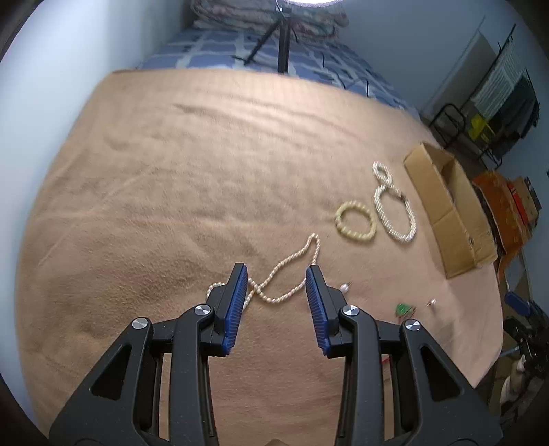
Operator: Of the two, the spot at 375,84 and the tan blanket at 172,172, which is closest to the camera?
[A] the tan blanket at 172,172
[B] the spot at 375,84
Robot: A
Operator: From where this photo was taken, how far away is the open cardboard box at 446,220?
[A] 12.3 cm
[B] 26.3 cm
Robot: B
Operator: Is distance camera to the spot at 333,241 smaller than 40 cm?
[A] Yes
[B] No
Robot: A
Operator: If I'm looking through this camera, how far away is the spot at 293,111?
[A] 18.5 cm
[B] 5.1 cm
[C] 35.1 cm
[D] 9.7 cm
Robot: C
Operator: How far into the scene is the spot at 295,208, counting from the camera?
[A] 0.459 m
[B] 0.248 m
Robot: B
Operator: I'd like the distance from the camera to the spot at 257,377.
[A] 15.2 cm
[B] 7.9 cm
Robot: A
